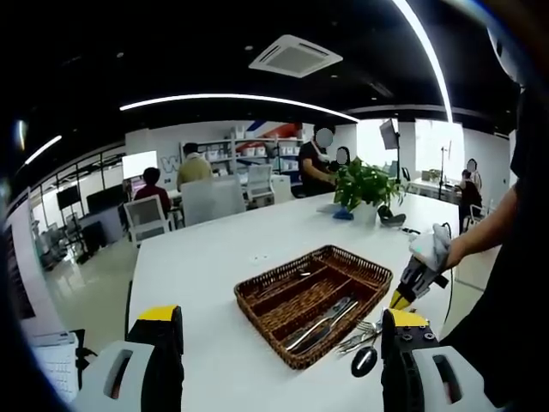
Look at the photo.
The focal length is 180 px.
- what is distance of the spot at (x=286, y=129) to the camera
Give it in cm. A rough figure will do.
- 525 centimetres, roughly.
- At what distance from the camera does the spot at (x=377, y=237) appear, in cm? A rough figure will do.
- That's 73 centimetres.
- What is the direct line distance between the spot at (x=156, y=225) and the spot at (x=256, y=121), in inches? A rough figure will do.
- My estimate is 173 inches.
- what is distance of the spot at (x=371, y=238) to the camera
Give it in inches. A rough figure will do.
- The depth is 29 inches.
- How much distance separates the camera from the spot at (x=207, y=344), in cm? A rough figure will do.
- 29 centimetres from the camera.
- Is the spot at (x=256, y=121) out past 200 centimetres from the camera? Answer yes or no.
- yes
